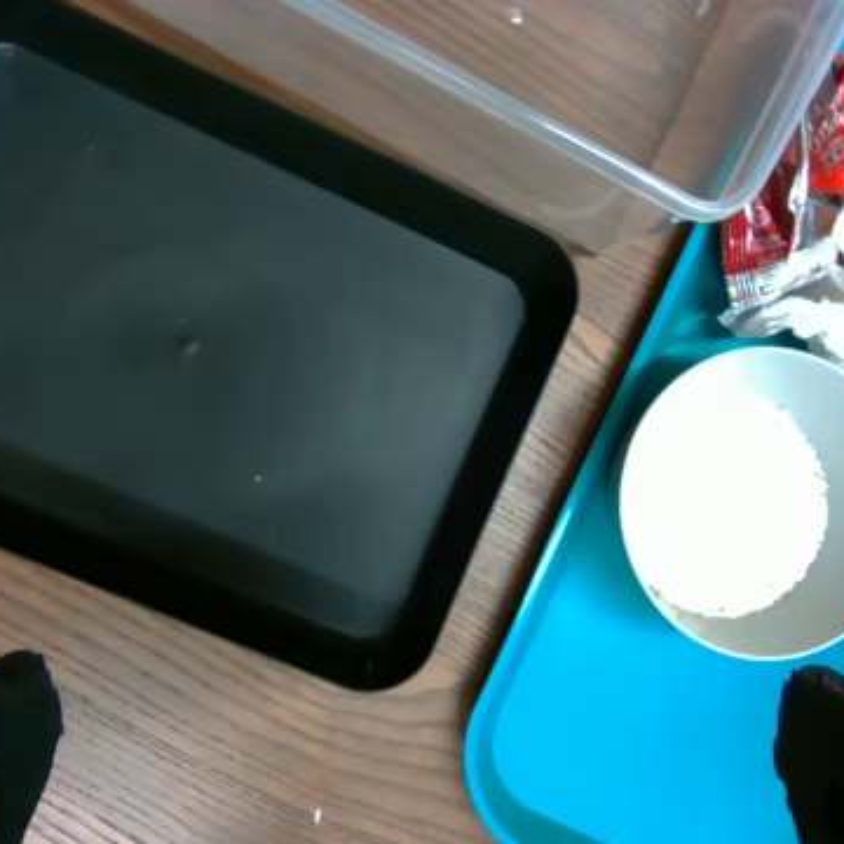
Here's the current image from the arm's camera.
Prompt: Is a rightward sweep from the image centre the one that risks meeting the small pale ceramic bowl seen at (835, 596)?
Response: yes

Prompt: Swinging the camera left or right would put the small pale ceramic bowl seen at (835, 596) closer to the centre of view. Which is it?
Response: right

